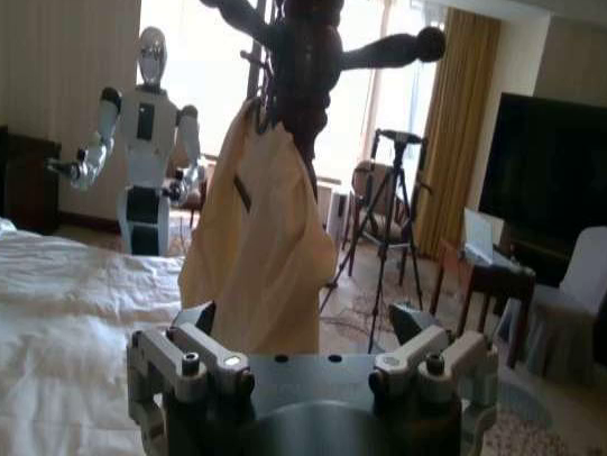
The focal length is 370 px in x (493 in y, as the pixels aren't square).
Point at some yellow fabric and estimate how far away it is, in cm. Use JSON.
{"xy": [465, 69], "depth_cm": 436.7}
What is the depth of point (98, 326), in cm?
123.9
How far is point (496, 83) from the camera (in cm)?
429.2
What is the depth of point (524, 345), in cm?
297.0
